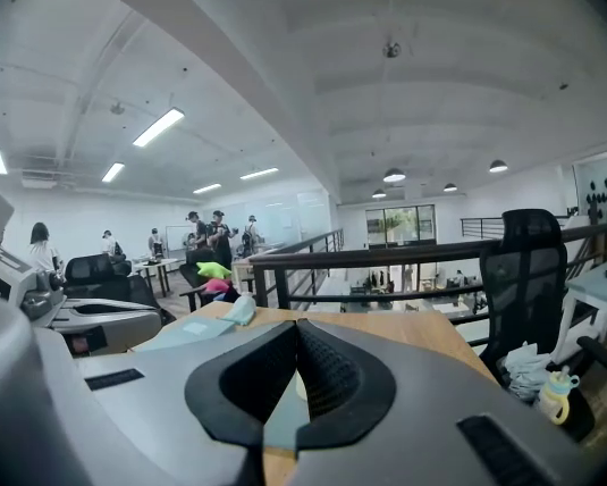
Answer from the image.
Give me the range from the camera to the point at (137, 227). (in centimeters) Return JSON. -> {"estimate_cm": 383.7}
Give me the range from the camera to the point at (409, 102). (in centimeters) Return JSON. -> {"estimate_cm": 255.3}
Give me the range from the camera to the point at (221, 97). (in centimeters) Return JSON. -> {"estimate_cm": 226.2}
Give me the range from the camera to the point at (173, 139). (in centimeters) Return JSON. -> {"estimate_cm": 302.8}
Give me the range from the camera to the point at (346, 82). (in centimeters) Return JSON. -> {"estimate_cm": 220.1}
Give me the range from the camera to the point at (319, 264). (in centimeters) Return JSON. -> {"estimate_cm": 83.9}
